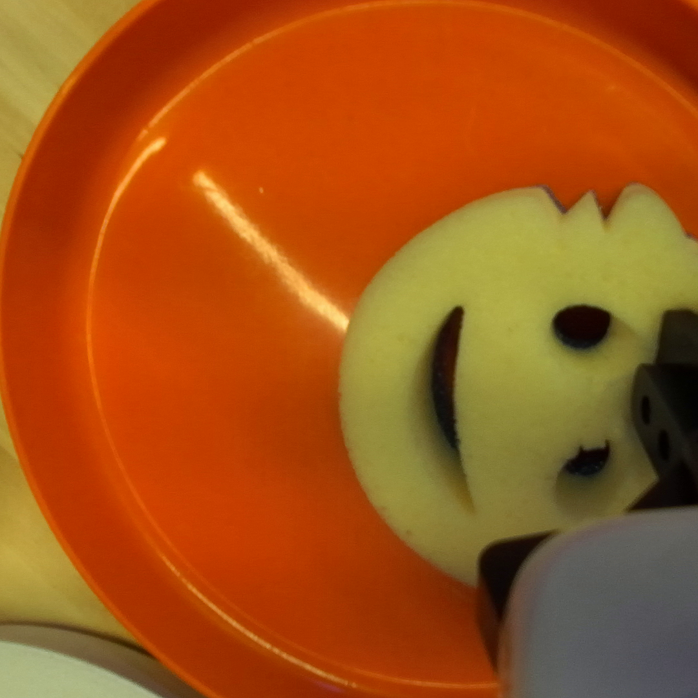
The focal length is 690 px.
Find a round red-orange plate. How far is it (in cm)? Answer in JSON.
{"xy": [270, 132], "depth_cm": 19.6}
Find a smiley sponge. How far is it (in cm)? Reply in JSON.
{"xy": [503, 330], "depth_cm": 16.4}
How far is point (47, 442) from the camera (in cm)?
22.2
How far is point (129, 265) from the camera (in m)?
0.215
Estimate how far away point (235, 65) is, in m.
0.192
